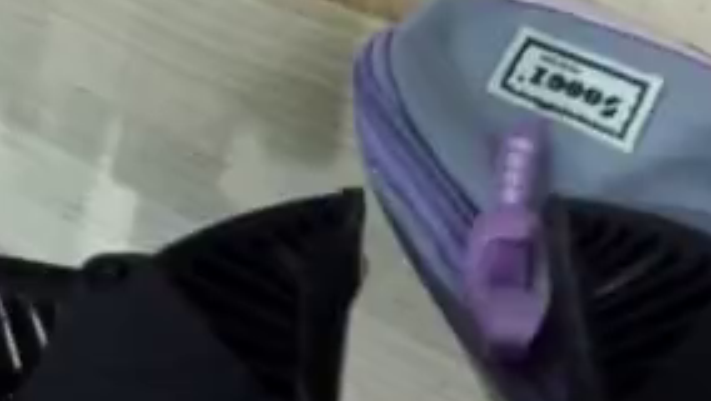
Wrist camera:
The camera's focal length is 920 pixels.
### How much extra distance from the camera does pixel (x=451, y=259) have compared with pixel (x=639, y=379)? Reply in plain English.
Along the optical axis, pixel (x=451, y=259) is offset behind pixel (x=639, y=379) by 9 cm.

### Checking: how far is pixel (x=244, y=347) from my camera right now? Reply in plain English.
Seen from the camera, pixel (x=244, y=347) lies at a depth of 14 cm.

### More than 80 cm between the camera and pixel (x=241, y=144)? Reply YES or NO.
NO

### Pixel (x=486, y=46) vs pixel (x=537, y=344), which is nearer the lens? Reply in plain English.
In this photo, of pixel (x=486, y=46) and pixel (x=537, y=344), the one closer to the camera is pixel (x=537, y=344).

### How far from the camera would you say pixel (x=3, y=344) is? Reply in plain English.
The z-distance from the camera to pixel (x=3, y=344) is 21 cm.

